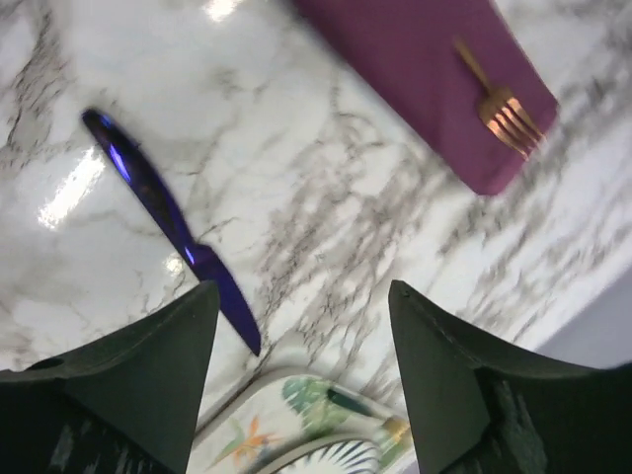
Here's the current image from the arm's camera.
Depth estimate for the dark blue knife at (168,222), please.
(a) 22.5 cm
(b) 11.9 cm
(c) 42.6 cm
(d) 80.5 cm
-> a
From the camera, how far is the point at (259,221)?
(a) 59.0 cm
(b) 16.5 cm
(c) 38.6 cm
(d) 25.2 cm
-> d
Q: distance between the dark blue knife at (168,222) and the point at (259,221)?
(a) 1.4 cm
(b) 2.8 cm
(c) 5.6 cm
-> c
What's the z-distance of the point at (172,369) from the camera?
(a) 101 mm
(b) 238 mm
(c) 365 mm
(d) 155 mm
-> a
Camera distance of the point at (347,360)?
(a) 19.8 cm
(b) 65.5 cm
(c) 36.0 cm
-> c
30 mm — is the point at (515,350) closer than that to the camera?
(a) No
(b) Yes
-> a
